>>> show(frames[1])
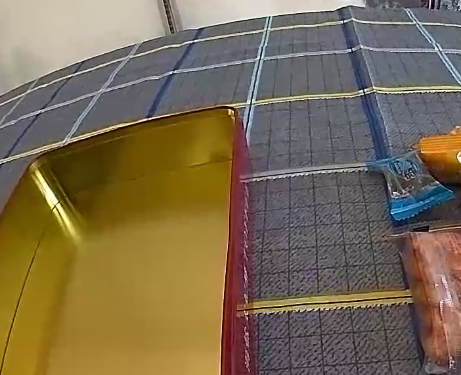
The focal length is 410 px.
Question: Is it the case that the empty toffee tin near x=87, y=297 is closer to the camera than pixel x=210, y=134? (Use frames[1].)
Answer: Yes

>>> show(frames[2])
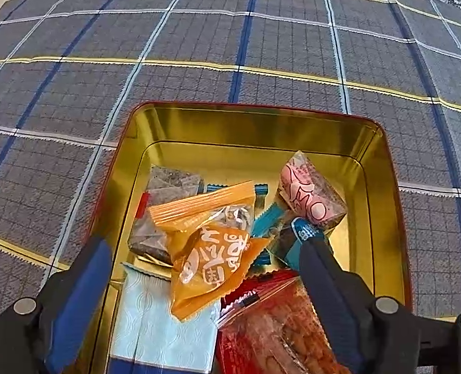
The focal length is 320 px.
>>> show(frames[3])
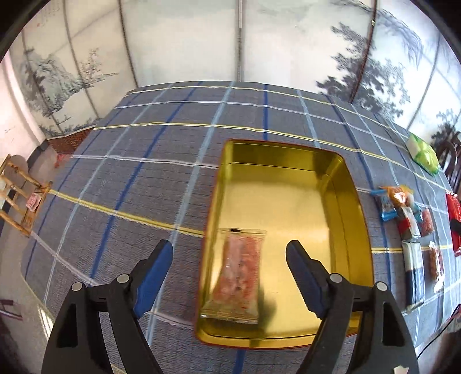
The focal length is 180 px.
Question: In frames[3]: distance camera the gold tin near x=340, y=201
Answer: Around 22.2 centimeters

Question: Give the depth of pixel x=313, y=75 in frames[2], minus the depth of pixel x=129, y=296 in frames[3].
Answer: 23.6 centimeters

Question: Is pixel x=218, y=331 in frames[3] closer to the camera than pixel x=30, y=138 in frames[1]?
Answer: Yes

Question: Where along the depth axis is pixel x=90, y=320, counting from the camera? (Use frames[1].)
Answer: Around 23.9 centimeters

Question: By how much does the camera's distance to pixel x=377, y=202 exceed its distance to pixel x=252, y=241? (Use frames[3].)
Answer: Around 4.3 centimeters

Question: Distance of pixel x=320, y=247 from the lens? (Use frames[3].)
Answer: Around 19.6 centimeters

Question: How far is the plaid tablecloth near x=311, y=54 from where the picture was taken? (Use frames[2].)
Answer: Around 31.3 centimeters

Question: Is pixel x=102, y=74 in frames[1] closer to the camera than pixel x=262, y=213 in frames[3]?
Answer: No

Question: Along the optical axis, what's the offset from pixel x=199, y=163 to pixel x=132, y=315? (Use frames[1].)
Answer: Around -8.4 centimeters

